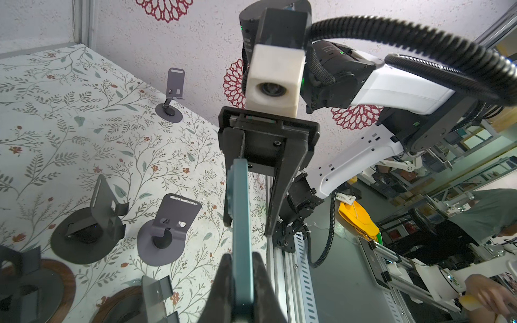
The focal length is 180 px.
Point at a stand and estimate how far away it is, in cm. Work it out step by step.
Pixel: (88, 233)
Edge pixels: (75, 211), (115, 244)
Span in the image = √((115 − 75)² + (244 − 211)²) = 52 px
True span ≈ 8.2 cm
Depth = focal length × true span ÷ span in the image = 180 × 8.2 ÷ 52 = 28.4 cm
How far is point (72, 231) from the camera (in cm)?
26.3
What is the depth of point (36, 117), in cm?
35.3
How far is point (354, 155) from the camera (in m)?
0.40
